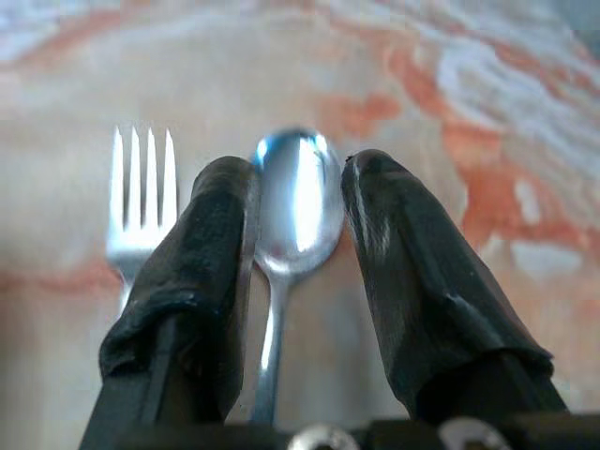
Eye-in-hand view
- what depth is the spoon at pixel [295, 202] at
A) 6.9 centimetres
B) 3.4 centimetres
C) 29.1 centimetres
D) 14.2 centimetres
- D
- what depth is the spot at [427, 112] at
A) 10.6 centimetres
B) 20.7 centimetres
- B
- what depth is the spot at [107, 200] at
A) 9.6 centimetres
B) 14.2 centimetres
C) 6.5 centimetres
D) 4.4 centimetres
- B
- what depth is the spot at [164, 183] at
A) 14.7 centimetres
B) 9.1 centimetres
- A
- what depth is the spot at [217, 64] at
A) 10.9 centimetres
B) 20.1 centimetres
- B
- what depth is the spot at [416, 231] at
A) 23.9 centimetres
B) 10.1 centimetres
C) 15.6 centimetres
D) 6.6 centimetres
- D
